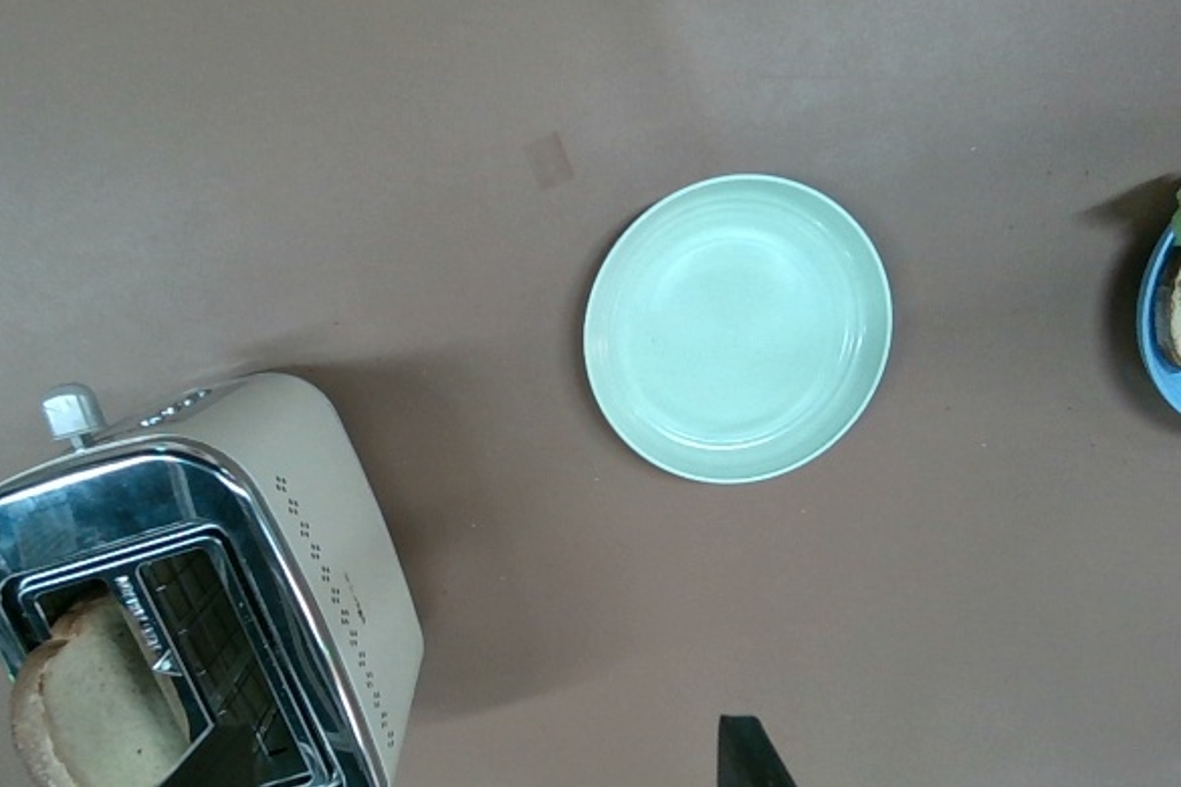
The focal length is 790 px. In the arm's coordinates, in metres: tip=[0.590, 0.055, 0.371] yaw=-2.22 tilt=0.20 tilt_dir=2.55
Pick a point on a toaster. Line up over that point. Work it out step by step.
Toaster: pixel (210, 634)
Spot straight below the gripper: (518, 371)
Offset right in the image: about -0.159 m
Offset up in the image: about -0.102 m
Image right, in the arm's axes = (cos(yaw), sin(yaw)) = (cos(-2.22), sin(-2.22)) = (-0.605, -0.797)
Image up, in the arm's axes = (-sin(yaw), cos(yaw)) = (0.797, -0.605)
Move = offset right * image right + offset up * image up = -0.159 * (-0.605, -0.797) + (-0.102) * (0.797, -0.605) = (0.015, 0.188) m
Target = tip + move = (0.590, 0.055) + (0.015, 0.188) = (0.605, 0.243) m
Length of the move = sqrt(0.015^2 + 0.188^2) = 0.189 m
Lined up before the move (within 0.02 m)? 0.189 >= 0.02, so no
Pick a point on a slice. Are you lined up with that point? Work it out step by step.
Slice: pixel (87, 705)
Spot straight below the gripper: (518, 371)
Offset right in the image: about -0.200 m
Offset up in the image: about -0.110 m
Image right, in the arm's axes = (cos(yaw), sin(yaw)) = (cos(-2.22), sin(-2.22)) = (-0.605, -0.797)
Image up, in the arm's axes = (-sin(yaw), cos(yaw)) = (0.797, -0.605)
Move = offset right * image right + offset up * image up = -0.200 * (-0.605, -0.797) + (-0.110) * (0.797, -0.605) = (0.033, 0.226) m
Target = tip + move = (0.590, 0.055) + (0.033, 0.226) = (0.623, 0.281) m
Length of the move = sqrt(0.033^2 + 0.226^2) = 0.228 m
Lined up (within 0.02 m)? 0.228 >= 0.02, so no
